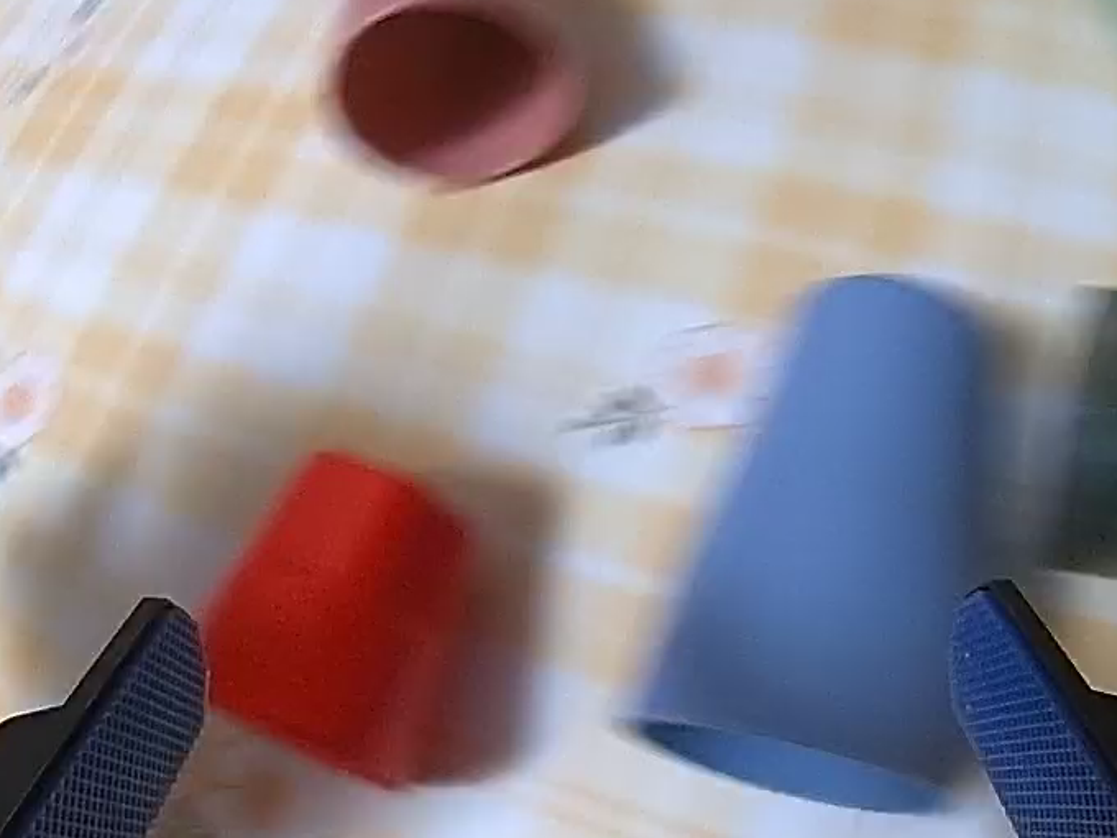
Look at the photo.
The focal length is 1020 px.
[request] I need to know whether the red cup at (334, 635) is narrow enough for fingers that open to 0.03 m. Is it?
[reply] no
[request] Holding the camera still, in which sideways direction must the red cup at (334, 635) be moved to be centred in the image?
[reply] right
